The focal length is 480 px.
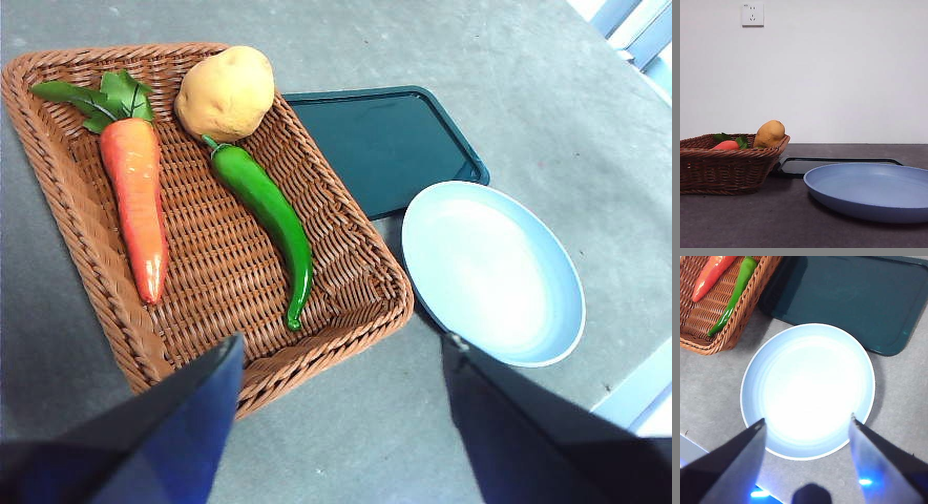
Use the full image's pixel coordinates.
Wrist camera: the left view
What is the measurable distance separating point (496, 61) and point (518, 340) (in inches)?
18.19

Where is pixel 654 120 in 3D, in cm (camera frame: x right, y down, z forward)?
(52.3, -22.4, 80.9)

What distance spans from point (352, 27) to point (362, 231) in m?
0.38

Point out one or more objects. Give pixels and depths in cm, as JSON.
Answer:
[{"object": "pepper", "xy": [267, 210], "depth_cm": 36.9}, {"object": "wicker basket", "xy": [347, 315], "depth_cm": 36.0}]

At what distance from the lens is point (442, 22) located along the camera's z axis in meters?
0.72

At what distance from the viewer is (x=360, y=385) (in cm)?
9.8

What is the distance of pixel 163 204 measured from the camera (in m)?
0.37

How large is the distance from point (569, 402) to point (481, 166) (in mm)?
504

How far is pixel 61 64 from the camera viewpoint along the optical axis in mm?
343

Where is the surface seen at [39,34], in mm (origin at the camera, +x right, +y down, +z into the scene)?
(-272, -195, 425)

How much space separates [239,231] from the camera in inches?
14.94

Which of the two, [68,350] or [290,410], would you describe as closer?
[290,410]

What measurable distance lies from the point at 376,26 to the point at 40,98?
44.7cm

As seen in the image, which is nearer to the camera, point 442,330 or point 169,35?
point 442,330

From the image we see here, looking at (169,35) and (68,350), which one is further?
(169,35)

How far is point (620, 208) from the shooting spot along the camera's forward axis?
0.62 meters

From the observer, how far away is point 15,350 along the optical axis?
0.951 ft

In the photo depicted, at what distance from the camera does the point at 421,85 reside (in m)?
0.61
